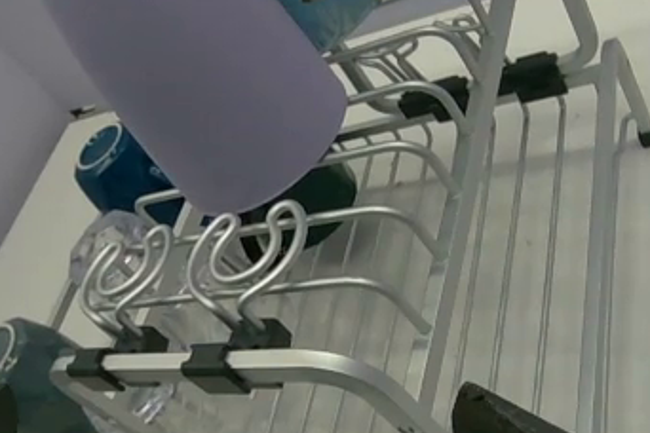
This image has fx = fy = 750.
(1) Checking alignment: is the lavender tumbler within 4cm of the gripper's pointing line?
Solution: Yes.
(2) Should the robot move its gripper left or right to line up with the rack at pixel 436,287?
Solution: right
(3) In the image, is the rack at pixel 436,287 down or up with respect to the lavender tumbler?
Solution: down
